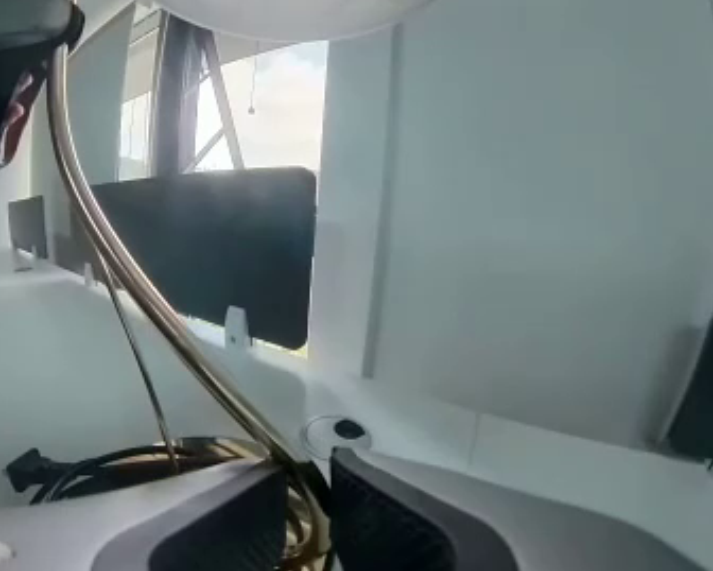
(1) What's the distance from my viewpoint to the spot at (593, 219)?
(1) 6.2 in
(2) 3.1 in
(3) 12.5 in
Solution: 3
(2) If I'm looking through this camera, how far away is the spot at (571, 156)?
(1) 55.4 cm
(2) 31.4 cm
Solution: 2
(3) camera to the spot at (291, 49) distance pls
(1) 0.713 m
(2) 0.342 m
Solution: 1
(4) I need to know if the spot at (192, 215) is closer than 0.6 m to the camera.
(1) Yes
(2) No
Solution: 1
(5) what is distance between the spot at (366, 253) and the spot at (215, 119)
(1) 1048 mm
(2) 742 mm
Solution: 2
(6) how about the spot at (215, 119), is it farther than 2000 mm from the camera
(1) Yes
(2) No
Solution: 2
